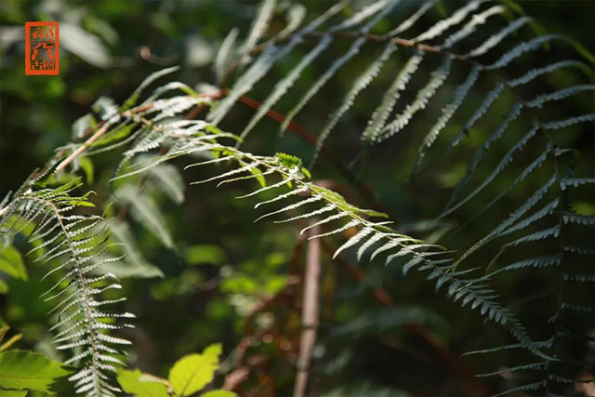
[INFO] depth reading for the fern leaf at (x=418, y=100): 0.92 m.
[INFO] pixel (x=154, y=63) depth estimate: 1.34 m.
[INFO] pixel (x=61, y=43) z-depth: 1.25 m.
